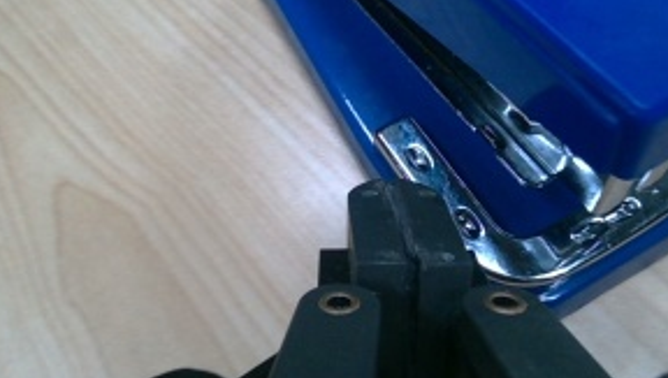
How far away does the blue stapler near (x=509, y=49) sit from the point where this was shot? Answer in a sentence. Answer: The blue stapler near (x=509, y=49) sits about 6.9 cm away.
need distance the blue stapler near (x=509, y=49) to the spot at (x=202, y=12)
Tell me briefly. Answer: Best guess: 11.9 cm.
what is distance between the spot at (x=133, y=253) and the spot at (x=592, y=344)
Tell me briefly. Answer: 10.3 cm or so.
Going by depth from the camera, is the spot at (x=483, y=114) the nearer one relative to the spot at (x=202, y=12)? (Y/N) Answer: Y
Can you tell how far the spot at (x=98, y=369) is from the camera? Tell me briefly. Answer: 10.9 cm or so.
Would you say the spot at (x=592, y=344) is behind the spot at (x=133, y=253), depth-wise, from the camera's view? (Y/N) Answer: N
